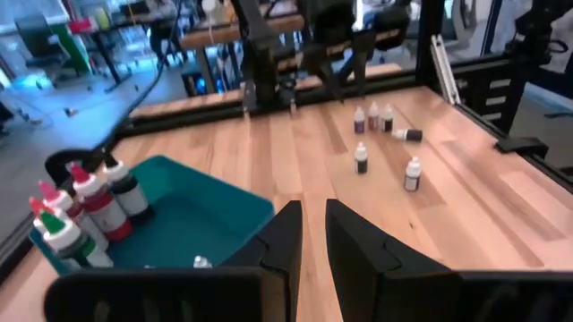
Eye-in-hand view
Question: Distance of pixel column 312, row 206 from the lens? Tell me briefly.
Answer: From the lens, pixel column 312, row 206 is about 0.400 m away.

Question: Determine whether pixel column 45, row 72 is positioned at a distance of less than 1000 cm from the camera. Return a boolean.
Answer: true

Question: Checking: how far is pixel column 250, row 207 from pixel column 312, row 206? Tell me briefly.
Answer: Between pixel column 250, row 207 and pixel column 312, row 206, the distance is 0.092 m.

